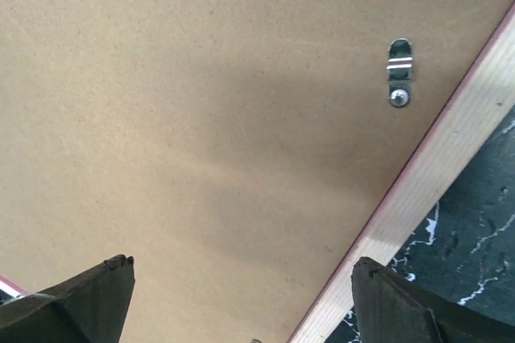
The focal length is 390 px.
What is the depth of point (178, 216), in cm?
22.4
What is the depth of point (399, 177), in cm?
15.9
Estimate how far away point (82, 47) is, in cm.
18.5
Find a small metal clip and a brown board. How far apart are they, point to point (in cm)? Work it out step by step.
Small metal clip: pixel (400, 49), depth ≈ 13.5 cm
Brown board: pixel (171, 132), depth ≈ 19.3 cm
Difference in the image plane ≈ 9.5 cm
Depth difference = 19.3 − 13.5 = 5.8 cm
Distance = √(difference in the image plane² + depth difference²) = √(9.5² + 5.8²) = 11.1 cm
